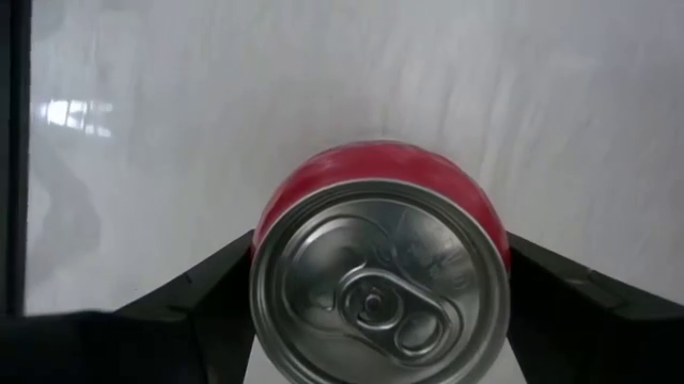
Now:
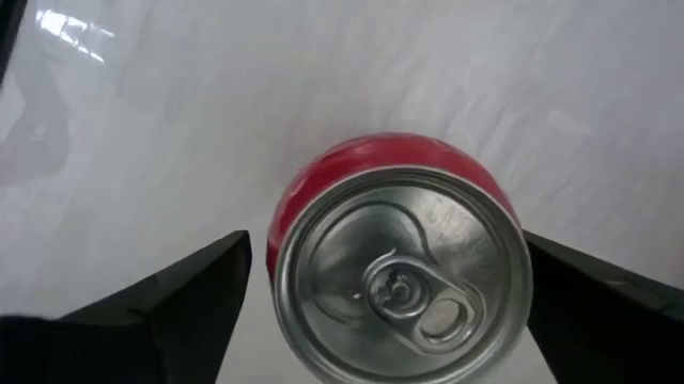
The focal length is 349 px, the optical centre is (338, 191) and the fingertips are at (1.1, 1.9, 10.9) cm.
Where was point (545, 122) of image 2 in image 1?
[544, 68]
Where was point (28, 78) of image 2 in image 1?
[46, 171]
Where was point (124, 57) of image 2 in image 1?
[126, 124]
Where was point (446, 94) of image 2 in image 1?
[439, 73]
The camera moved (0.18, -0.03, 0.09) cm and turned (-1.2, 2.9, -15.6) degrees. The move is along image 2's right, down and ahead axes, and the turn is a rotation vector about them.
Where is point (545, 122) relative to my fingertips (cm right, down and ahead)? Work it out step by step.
Match in image 1: (544, 68)
Lens distortion: small
With the camera's turn undone = (544, 68) rotated by (1.2, -2.9, 15.6) degrees = (548, 120)
Disparity in x = 548 - 545 = 3 px, too small to triangulate
Depth by eye ~ 18.6 cm
Right of the camera ~ 11.2 cm
Down from the camera ~ -3.7 cm
Offset = (right, down, depth) - fingertips = (11.2, -3.7, 18.6) - (1.1, 1.9, 10.9) = (10.1, -5.6, 7.7) cm
Between the fingers? no
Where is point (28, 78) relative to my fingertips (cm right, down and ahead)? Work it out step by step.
Match in image 1: (46, 171)
Lens distortion: small
With the camera's turn undone = (46, 171) rotated by (1.2, -2.9, 15.6) degrees = (32, 79)
Disparity in x = 32 - 28 = 4 px, too small to triangulate
Depth by eye ~ 19.5 cm
Right of the camera ~ -17.5 cm
Down from the camera ~ -6.4 cm
Offset = (right, down, depth) - fingertips = (-17.5, -6.4, 19.5) - (1.1, 1.9, 10.9) = (-18.6, -8.3, 8.6) cm
Between the fingers? no
